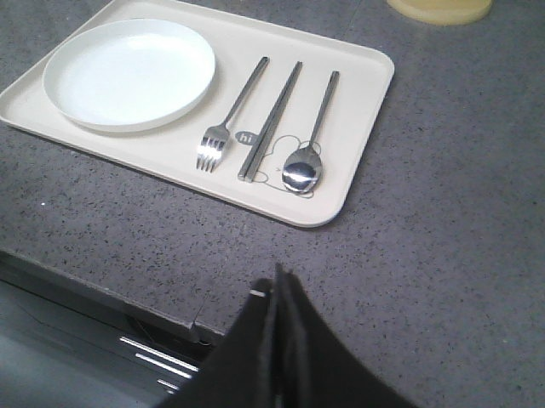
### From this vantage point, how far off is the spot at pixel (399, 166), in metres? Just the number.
0.410

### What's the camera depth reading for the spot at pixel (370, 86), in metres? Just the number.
0.478

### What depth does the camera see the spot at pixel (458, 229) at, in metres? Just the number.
0.368

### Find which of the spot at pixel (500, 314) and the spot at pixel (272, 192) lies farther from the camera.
spot at pixel (272, 192)

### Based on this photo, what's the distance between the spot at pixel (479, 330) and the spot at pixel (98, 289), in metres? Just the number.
0.295

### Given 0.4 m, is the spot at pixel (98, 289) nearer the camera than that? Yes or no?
Yes

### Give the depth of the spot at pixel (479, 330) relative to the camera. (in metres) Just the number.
0.317

